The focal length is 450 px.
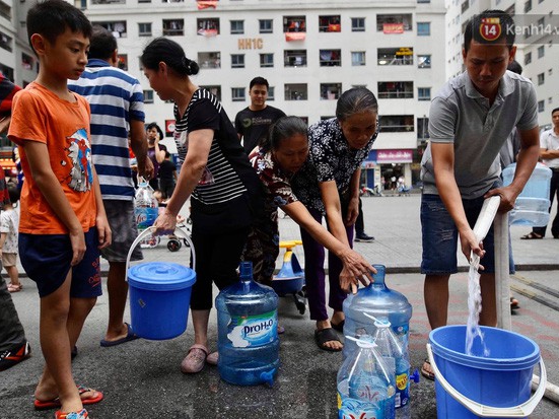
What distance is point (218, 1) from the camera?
3768 centimetres

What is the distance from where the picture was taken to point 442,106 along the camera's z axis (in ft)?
8.43

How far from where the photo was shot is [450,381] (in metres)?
1.72

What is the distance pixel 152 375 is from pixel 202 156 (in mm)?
1339

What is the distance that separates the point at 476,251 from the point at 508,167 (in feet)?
6.78

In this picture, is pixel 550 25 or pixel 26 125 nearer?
pixel 26 125

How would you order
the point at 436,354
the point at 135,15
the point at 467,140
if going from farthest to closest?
the point at 135,15
the point at 467,140
the point at 436,354

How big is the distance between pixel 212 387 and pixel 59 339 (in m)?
0.87

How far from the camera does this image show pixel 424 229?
2812 millimetres

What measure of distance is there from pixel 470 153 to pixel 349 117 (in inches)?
29.3

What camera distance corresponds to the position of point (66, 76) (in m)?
2.20

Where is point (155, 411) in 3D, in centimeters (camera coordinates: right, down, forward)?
(-62, 101, 224)

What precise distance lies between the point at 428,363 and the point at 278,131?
1.65 meters

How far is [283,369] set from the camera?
275 centimetres

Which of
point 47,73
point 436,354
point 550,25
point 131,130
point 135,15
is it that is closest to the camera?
point 436,354

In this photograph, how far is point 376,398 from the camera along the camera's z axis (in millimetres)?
1823

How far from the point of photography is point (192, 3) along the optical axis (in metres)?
37.8

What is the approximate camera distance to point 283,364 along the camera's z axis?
2.82 m

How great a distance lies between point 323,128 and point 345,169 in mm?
343

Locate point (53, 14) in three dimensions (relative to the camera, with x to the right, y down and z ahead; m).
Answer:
(-1.05, -0.90, 2.08)

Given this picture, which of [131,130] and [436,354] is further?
[131,130]

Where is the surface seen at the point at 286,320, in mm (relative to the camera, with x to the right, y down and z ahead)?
(59, 925, 3766)

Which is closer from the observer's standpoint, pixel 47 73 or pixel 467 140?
pixel 47 73
